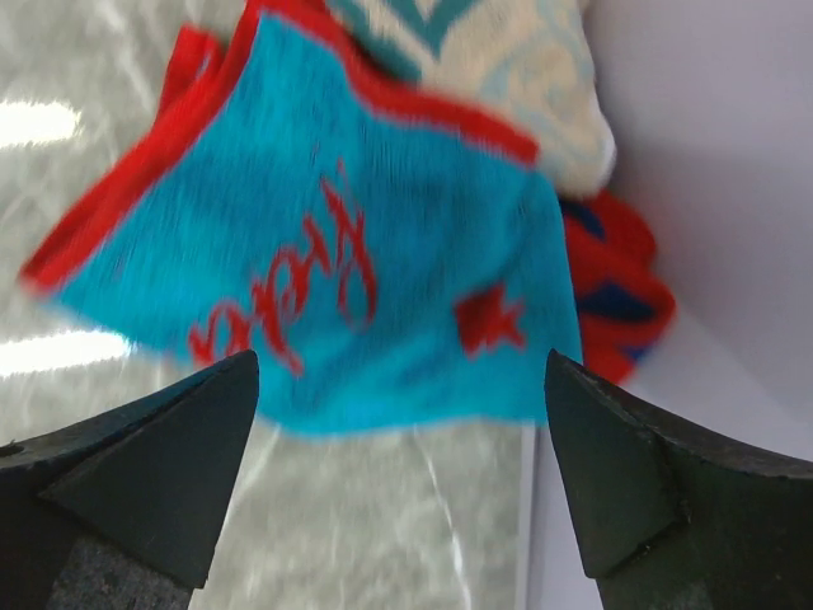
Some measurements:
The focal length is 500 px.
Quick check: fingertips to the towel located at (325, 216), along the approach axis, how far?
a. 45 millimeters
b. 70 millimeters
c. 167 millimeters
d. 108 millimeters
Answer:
a.
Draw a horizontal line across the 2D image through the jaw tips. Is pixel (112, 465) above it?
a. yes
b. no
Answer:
b.
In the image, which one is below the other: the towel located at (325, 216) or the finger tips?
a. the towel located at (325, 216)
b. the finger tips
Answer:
b.
